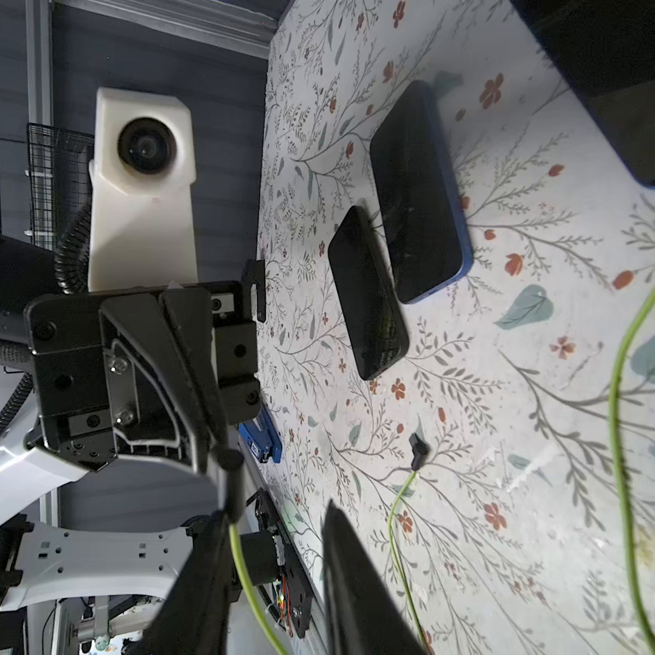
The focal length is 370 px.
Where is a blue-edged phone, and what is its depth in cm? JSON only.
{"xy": [423, 219], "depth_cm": 26.3}
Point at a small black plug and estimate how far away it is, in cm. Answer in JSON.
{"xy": [420, 448], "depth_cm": 26.8}
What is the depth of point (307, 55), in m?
0.483
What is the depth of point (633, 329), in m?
0.153
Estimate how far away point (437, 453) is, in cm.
25.8
